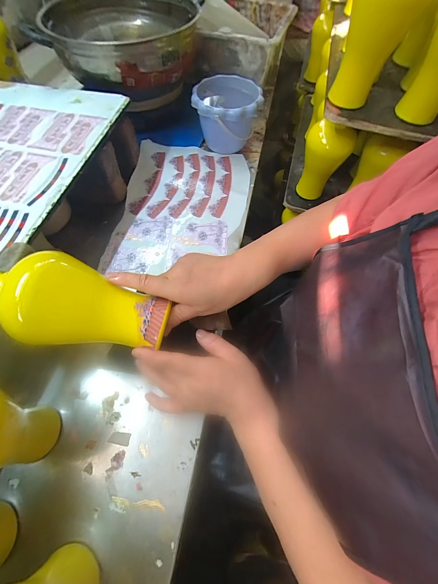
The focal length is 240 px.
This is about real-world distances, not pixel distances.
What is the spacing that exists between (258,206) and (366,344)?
1056mm

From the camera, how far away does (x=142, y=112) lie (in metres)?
0.596

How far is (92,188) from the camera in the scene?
1.568ft

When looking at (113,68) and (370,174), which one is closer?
(113,68)

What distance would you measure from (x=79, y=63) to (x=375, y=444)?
0.757 m

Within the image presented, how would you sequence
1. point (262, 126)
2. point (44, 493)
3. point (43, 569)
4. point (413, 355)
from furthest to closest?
point (262, 126)
point (44, 493)
point (43, 569)
point (413, 355)

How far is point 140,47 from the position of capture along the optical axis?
0.450 metres

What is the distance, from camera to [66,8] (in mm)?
591

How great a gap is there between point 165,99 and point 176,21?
0.852ft

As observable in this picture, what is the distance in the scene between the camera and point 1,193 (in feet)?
1.196

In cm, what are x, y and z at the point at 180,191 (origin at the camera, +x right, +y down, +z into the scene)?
(-8.9, -23.0, 55.5)

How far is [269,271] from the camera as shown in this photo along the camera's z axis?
314 mm

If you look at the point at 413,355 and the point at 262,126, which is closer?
the point at 413,355

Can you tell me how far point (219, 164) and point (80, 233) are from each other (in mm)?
363

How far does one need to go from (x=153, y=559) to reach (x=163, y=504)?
0.051 metres

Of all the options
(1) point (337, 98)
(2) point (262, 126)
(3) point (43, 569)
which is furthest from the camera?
(2) point (262, 126)

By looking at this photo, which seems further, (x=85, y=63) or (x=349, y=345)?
(x=85, y=63)

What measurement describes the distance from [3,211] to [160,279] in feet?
0.894

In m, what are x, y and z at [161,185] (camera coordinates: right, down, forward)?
(-0.133, -0.248, 0.563)

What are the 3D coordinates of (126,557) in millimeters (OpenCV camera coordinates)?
(-110, 314, 287)

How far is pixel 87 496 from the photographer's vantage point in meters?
0.310

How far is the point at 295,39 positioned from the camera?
4.790 ft

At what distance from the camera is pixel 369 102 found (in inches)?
17.62
